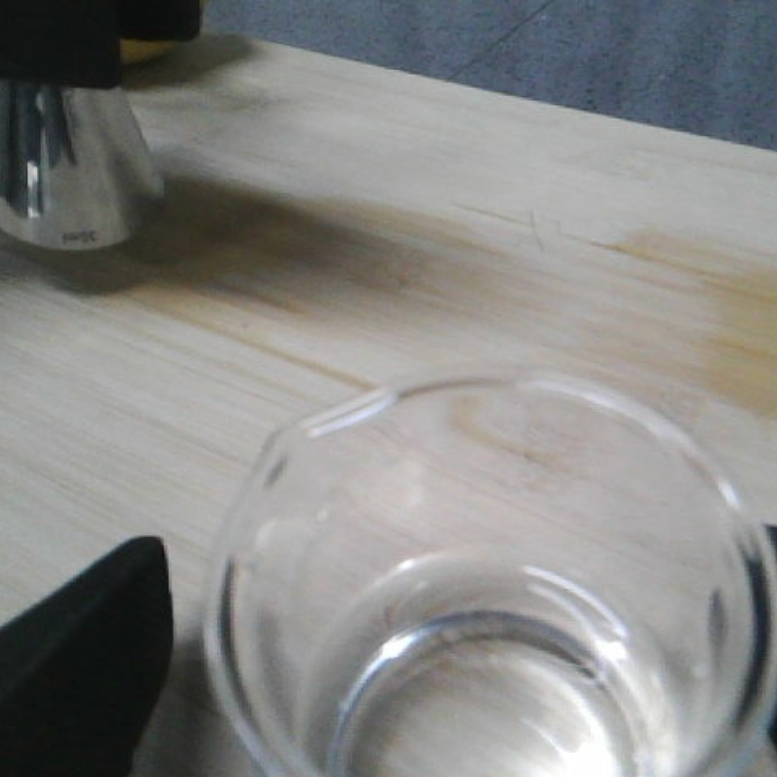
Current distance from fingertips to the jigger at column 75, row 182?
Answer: approx 5.2 in
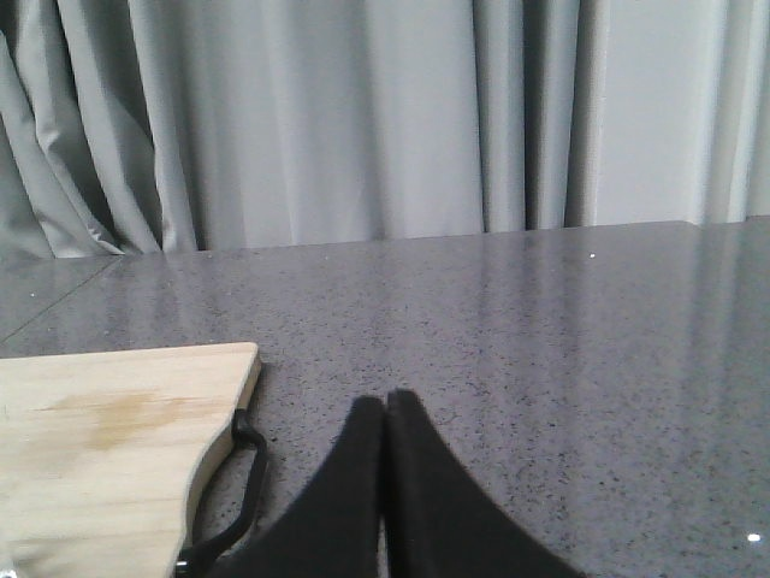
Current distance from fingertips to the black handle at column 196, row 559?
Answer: approx 5.9 in
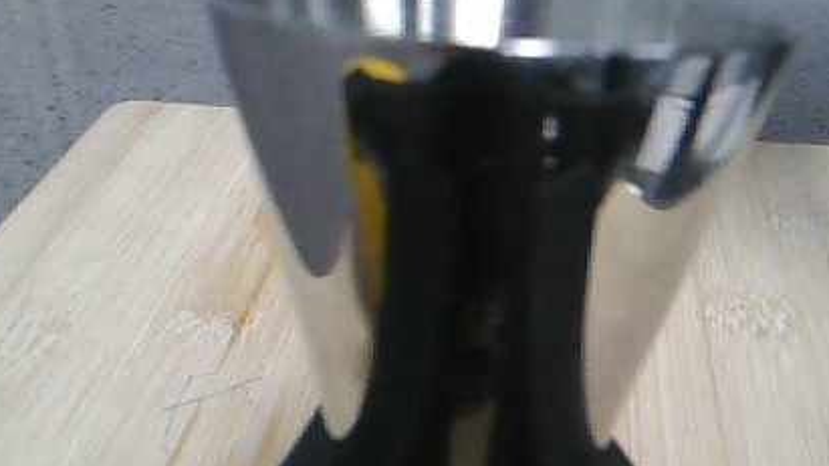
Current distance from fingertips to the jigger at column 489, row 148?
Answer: approx 2.5 in
